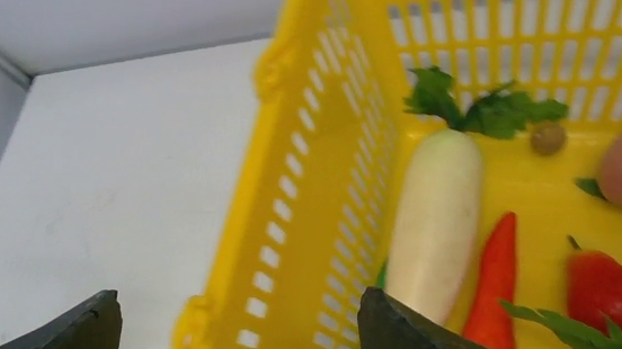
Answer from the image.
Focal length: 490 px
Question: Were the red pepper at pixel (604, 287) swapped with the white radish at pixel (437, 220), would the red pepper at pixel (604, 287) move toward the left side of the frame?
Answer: Yes.

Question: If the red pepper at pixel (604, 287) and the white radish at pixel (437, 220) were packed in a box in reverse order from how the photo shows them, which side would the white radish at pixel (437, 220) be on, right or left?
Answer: Right.

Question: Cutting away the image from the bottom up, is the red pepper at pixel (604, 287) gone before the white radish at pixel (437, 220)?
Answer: Yes.

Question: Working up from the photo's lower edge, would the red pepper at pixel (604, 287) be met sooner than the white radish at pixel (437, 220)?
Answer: Yes.

